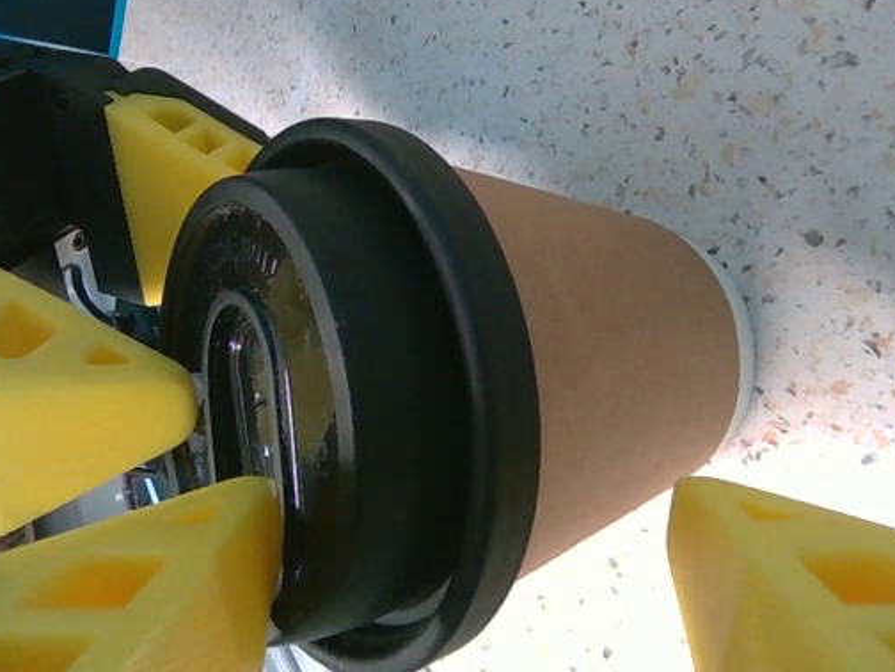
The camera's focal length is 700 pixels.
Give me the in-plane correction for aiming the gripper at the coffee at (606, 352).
Right: 19 mm, up: 15 mm.
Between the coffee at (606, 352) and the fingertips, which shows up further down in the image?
The fingertips.
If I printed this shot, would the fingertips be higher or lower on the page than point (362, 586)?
Higher.
